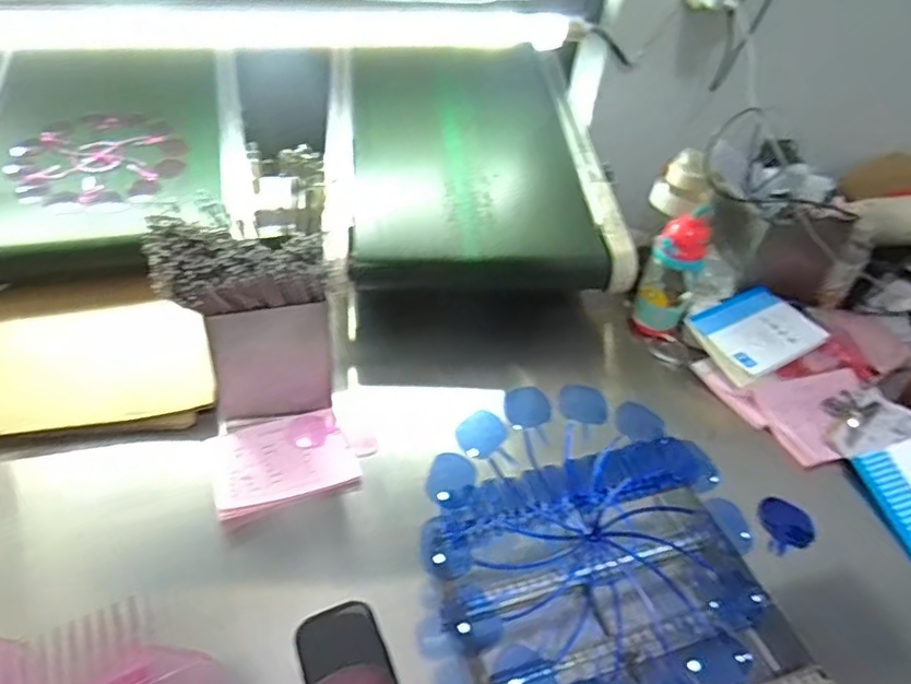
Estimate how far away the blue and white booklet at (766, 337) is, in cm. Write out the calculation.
Opposite edges: (685, 321), (829, 337)
Actual size ~ 22.0 cm
Size in pixels = sqrt((829 - 685)**2 + (337 - 321)**2) = 145 px
Focal length ~ 620 px
Depth = focal length * actual size / size in pixels = 620 * 22.0 / 145 = 94.1 cm
